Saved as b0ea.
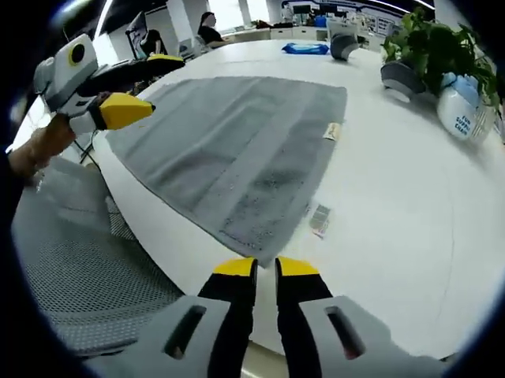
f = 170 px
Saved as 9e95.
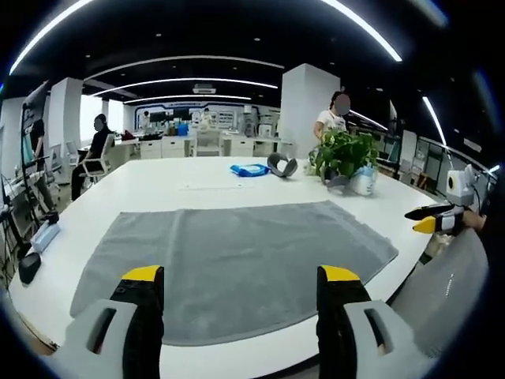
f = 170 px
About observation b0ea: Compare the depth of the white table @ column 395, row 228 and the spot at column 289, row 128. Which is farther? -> The spot at column 289, row 128 is more distant.
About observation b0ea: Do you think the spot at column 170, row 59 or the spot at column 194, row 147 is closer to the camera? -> It looks like the spot at column 170, row 59 is nearer.
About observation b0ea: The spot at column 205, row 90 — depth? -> Close to 14.0 in.
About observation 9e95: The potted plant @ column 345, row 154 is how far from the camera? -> Roughly 26.4 in.
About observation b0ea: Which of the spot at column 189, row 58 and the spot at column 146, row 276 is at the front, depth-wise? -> The spot at column 146, row 276 is the nearer one.
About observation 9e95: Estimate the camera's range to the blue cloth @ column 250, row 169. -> Looks like 31.5 in.
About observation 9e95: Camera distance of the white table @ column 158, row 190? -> Maybe 21.9 in.
